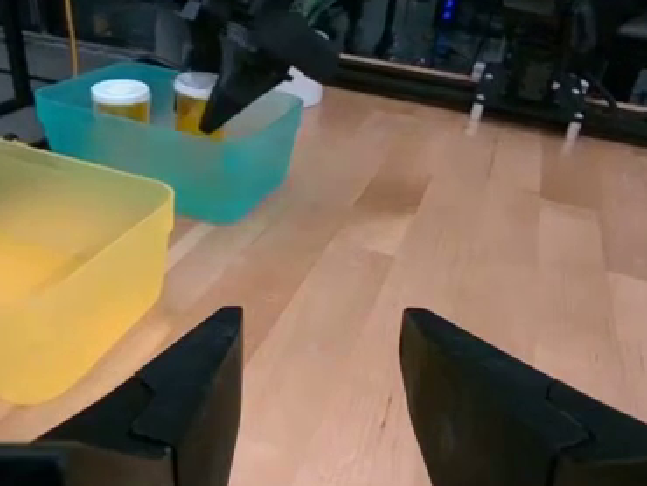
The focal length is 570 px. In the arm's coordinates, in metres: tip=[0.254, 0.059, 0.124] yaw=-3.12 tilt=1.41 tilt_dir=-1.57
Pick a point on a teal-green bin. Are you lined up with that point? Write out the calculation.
Teal-green bin: pixel (165, 166)
Where the gripper would land, going straight down: below the picture
Error right in the picture ≈ -0.076 m
Error up in the picture ≈ 0.290 m
Picture right, in the arm's axes = (cos(yaw), sin(yaw)) = (cos(-3.12), sin(-3.12)) = (-1.000, -0.022)
Picture up, in the arm's axes = (-sin(yaw), cos(yaw)) = (0.022, -1.000)
Move = error right * picture right + error up * picture up = -0.076 * (-1.000, -0.022) + 0.290 * (0.022, -1.000) = (0.082, -0.288) m
New position = tip + move = (0.254, 0.059) + (0.082, -0.288) = (0.336, -0.229) m
Length of the move = sqrt(0.082^2 + (-0.288)^2) = 0.299 m
Lined up (within 0.02 m)? 0.299 >= 0.02, so no
